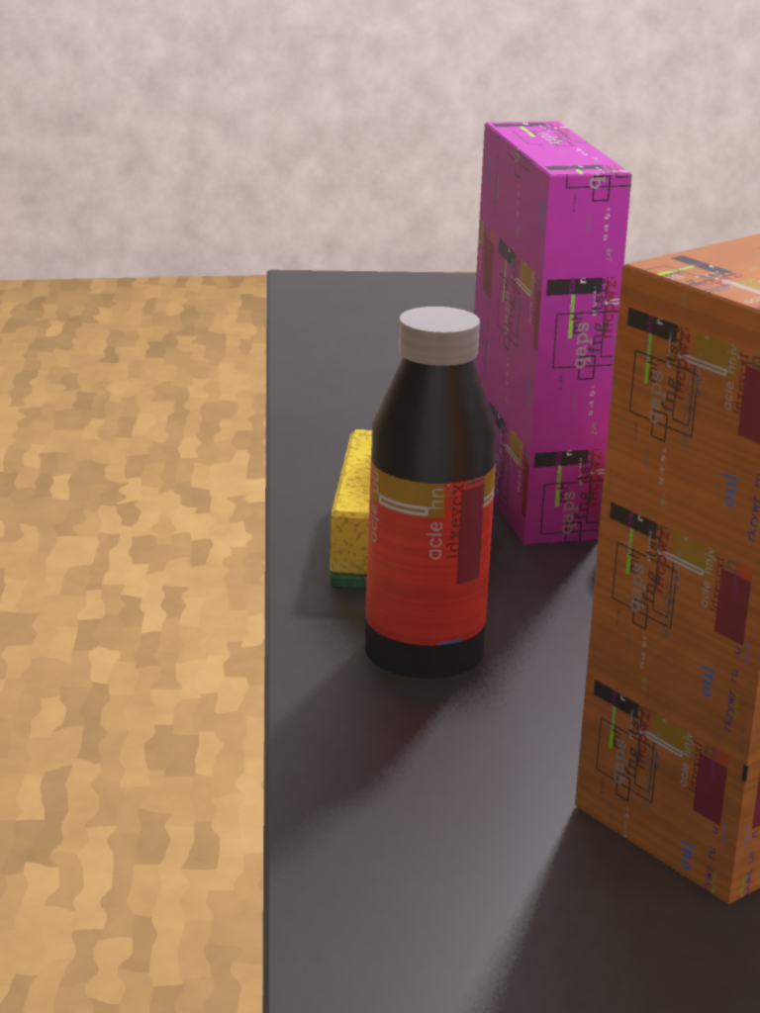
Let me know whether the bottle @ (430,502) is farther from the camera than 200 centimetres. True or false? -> False
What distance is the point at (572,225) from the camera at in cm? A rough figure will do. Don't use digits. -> Seventy-nine centimetres
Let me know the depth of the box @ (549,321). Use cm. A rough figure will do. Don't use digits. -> Eighty centimetres
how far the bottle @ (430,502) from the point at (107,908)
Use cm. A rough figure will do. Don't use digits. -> One hundred thirteen centimetres
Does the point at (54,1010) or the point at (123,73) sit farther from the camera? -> The point at (123,73)
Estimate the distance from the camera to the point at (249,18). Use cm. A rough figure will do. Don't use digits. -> Three hundred thirty-five centimetres
